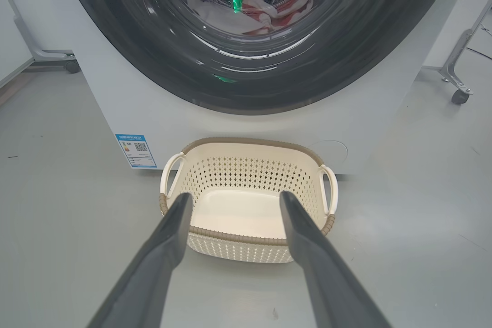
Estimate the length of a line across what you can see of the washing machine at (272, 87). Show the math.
Real size ~ 56.4 cm
Endpoints: (89, 87), (409, 87)
Size in the image = 409 - 89 = 320 px
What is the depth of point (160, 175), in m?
0.58
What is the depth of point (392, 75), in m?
0.36
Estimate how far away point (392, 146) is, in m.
0.67
